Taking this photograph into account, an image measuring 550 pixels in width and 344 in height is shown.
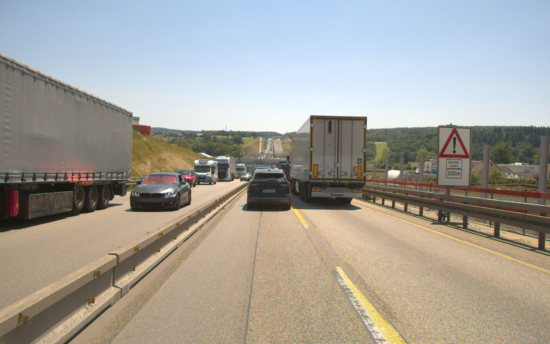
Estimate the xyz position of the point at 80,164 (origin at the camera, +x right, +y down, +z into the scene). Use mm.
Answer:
(-6347, -228, 15520)

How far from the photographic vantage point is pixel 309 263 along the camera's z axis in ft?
26.0

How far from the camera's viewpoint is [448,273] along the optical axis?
726cm

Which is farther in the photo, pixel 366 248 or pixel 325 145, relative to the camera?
pixel 325 145

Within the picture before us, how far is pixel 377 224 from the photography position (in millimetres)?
14129

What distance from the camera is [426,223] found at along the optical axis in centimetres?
1464

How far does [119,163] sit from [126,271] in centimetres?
1444

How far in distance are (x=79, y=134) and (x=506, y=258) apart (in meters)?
12.8

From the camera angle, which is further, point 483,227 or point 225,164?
point 225,164

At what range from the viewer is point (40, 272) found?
6.98m

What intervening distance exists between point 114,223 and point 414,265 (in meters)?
8.95

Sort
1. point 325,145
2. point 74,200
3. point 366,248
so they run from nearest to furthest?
point 366,248
point 74,200
point 325,145

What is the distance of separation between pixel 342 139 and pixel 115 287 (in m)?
16.7

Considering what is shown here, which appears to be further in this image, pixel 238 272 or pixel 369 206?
pixel 369 206

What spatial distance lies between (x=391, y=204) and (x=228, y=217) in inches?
439

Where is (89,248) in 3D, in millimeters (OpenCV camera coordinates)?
(-3588, 1411, 9186)

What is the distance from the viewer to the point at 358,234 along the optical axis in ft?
39.0

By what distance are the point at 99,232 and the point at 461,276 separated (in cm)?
831

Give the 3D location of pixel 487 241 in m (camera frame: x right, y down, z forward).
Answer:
(4.93, 1.53, 10.93)

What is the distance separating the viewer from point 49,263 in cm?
769

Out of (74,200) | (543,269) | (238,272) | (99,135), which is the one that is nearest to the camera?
(238,272)

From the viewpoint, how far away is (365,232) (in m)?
12.3

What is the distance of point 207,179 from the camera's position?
53.9 m
